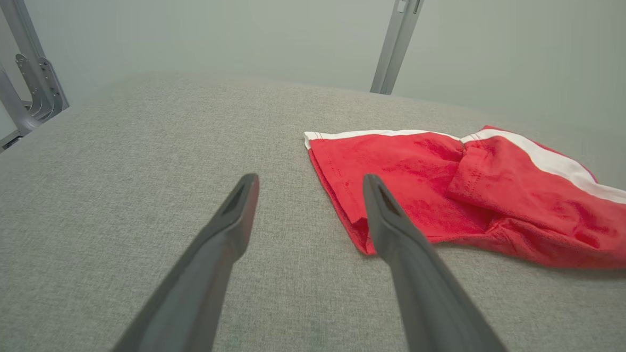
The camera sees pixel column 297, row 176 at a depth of 0.250 m.
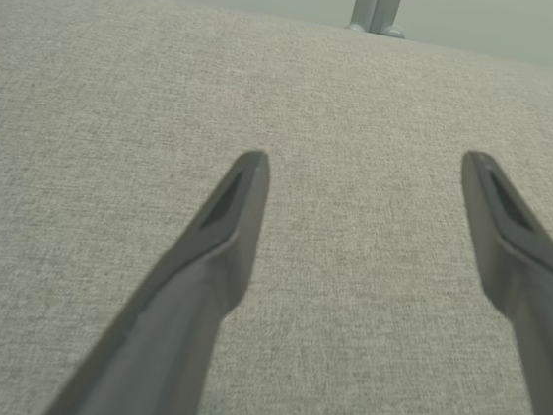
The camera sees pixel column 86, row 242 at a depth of 0.194 m.
